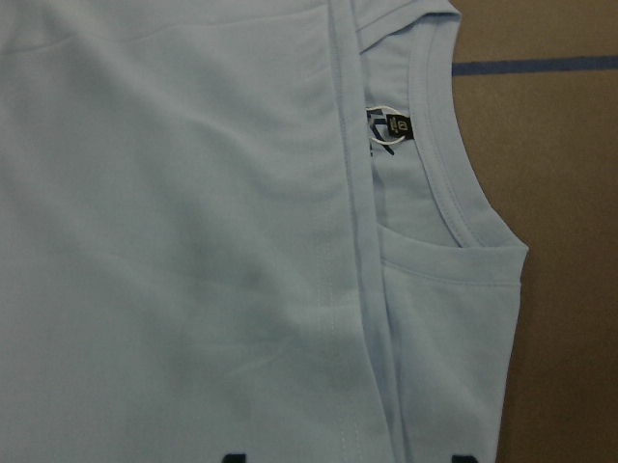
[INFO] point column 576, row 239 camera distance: 21.6 cm
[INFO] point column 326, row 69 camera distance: 28.4 cm
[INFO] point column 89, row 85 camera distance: 31.3 cm
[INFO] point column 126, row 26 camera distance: 33.4 cm
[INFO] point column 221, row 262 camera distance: 24.1 cm
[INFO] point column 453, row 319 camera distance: 21.1 cm
